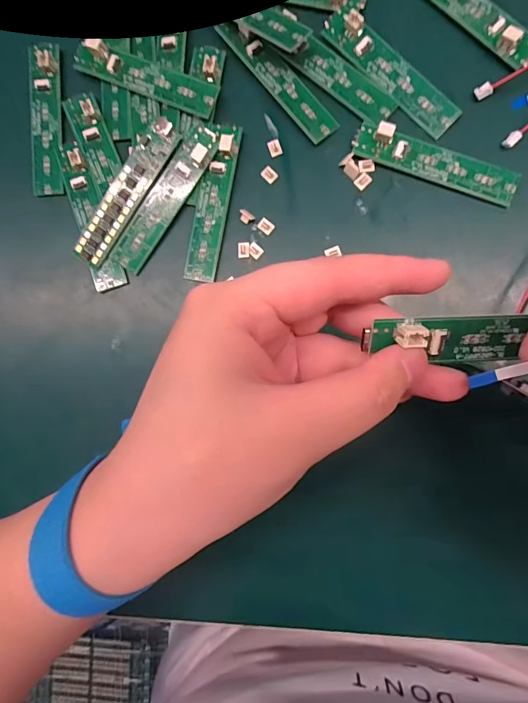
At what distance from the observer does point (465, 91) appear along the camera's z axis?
0.20 m

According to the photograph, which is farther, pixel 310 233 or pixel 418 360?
pixel 310 233

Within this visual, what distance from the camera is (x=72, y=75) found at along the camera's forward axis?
0.729 feet

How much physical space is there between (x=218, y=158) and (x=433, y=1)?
0.448ft

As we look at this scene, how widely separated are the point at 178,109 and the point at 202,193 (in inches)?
1.84

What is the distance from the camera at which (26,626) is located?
0.17 m

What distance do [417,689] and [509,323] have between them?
165mm

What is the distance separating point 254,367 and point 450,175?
161mm

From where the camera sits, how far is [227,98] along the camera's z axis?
216 millimetres

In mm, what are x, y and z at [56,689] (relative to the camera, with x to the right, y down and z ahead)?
(-291, 475, 562)

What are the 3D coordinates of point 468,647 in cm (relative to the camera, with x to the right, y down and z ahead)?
(11.5, 16.6, 22.4)

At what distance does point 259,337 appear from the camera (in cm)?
12.0

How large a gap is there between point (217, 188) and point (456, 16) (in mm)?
150

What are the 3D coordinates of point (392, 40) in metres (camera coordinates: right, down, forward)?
(0.067, -0.161, 0.208)

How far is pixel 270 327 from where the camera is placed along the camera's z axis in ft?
0.40

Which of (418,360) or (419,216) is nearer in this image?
(418,360)

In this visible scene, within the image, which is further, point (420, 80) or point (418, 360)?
point (420, 80)

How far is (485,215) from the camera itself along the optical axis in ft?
0.67

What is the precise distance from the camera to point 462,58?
20.5cm

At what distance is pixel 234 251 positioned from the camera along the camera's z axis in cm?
21.4
